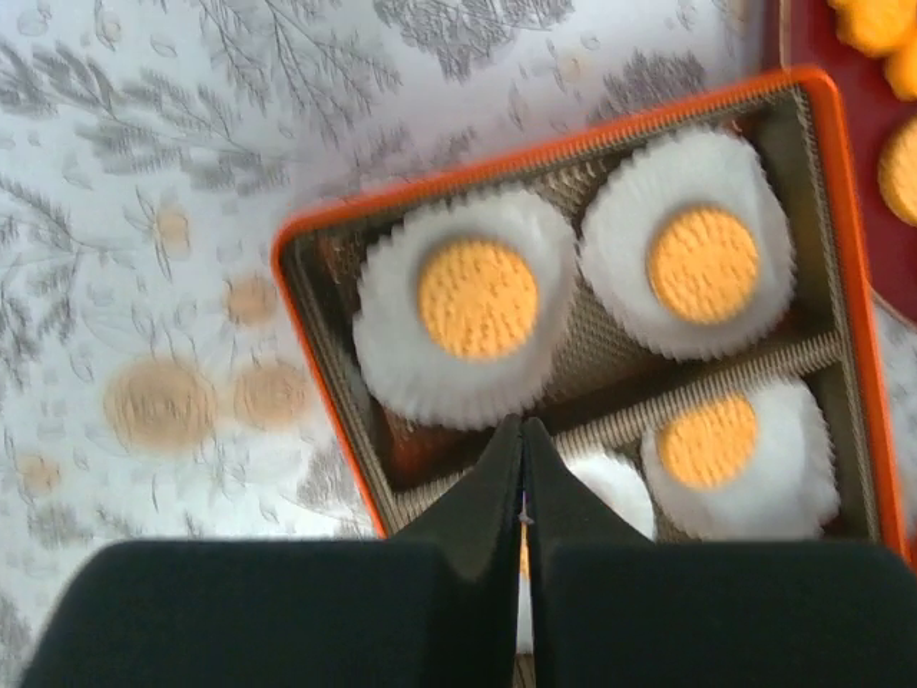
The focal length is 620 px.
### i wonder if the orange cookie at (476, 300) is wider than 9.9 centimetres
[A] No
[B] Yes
[A]

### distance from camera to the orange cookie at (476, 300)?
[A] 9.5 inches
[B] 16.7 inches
[A]

